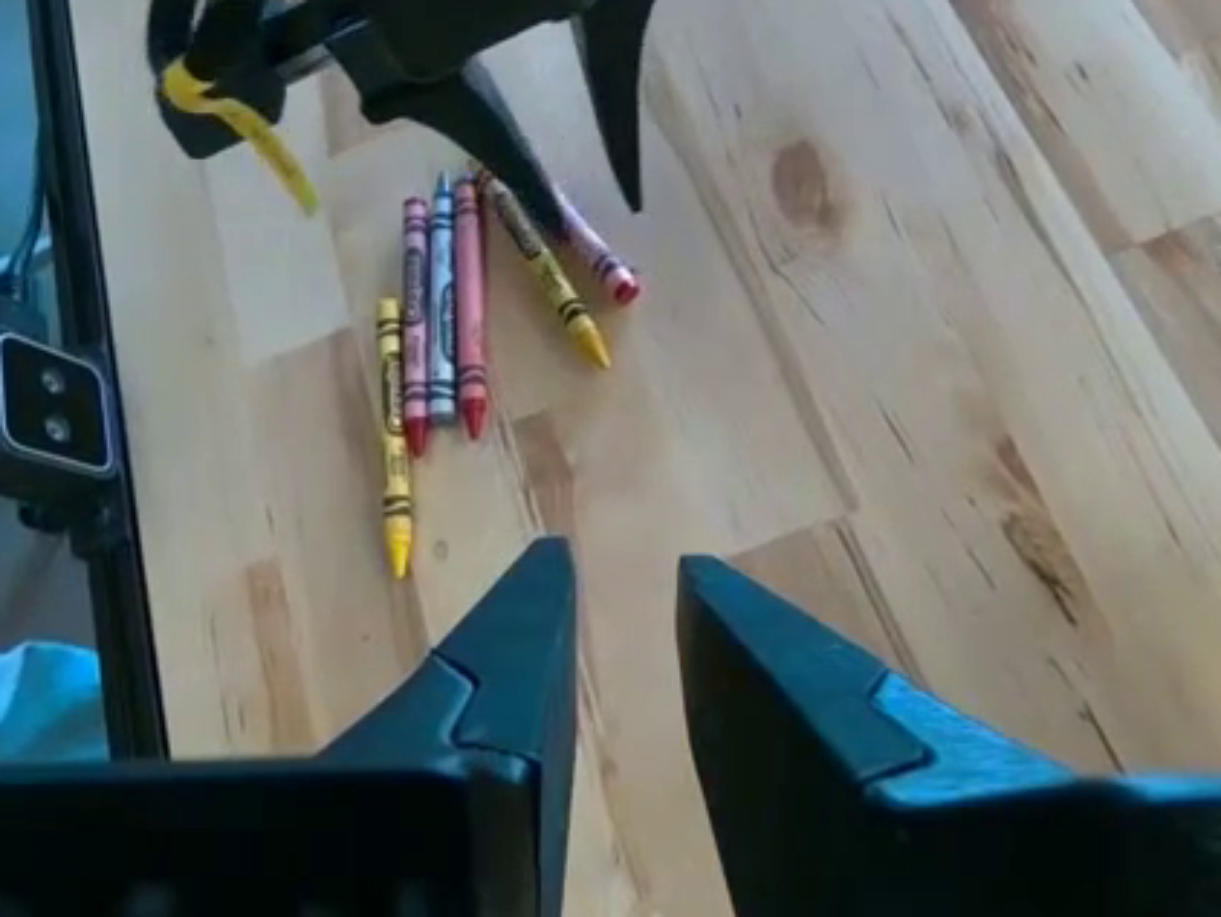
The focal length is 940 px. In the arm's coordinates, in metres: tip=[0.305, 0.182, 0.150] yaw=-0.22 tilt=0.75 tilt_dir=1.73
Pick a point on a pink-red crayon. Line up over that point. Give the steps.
Pink-red crayon: pixel (415, 212)
Going straight down, the gripper lands at: (792, 673)
Gap right in the picture ≈ -0.113 m
Gap up in the picture ≈ 0.155 m
Picture right, in the arm's axes = (cos(yaw), sin(yaw)) = (cos(-0.22), sin(-0.22)) = (0.976, -0.218)
Picture up, in the arm's axes = (-sin(yaw), cos(yaw)) = (0.218, 0.976)
Move = gap right × picture right + gap up × picture up = -0.113 × (0.976, -0.218) + 0.155 × (0.218, 0.976) = (-0.076, 0.176) m
Goal = tip + move = (0.305, 0.182) + (-0.076, 0.176) = (0.229, 0.358) m
Length of the move = √((-0.076)² + 0.176²) = 0.192 m
Already lined up (within 0.02 m)? 0.192 ≥ 0.02, so no
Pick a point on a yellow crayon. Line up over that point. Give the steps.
Yellow crayon: pixel (397, 507)
Going straight down, the gripper lands at: (792, 673)
Gap right in the picture ≈ -0.115 m
Gap up in the picture ≈ 0.051 m
Picture right, in the arm's axes = (cos(yaw), sin(yaw)) = (cos(-0.22), sin(-0.22)) = (0.976, -0.218)
Picture up, in the arm's axes = (-sin(yaw), cos(yaw)) = (0.218, 0.976)
Move = gap right × picture right + gap up × picture up = -0.115 × (0.976, -0.218) + 0.051 × (0.218, 0.976) = (-0.101, 0.075) m
Goal = tip + move = (0.305, 0.182) + (-0.101, 0.075) = (0.204, 0.257) m
Length of the move = √((-0.101)² + 0.075²) = 0.126 m
Already lined up (within 0.02 m)? 0.126 ≥ 0.02, so no
